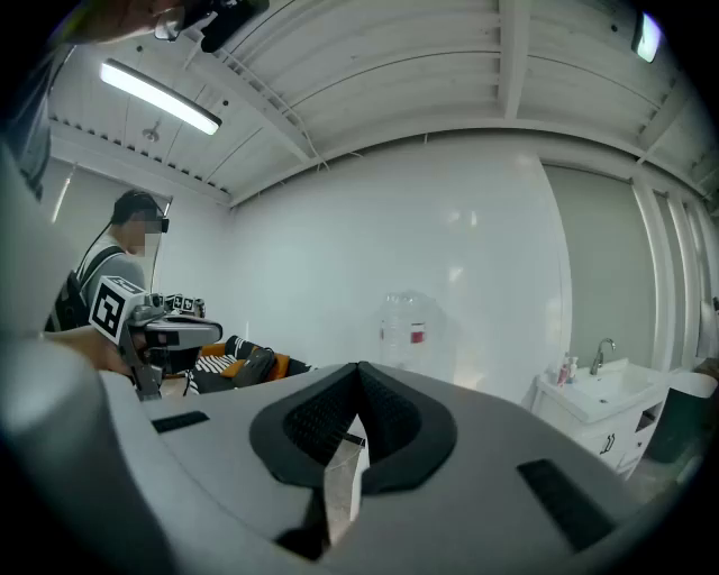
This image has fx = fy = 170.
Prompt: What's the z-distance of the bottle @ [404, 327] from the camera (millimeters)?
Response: approx. 830mm

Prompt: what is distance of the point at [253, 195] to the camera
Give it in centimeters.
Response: approx. 226cm

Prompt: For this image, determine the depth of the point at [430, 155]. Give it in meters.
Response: approx. 1.26m

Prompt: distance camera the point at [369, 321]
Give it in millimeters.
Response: approx. 1256mm

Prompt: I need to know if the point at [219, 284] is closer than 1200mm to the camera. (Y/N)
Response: N

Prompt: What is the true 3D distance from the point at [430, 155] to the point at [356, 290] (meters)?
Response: approx. 1.39m

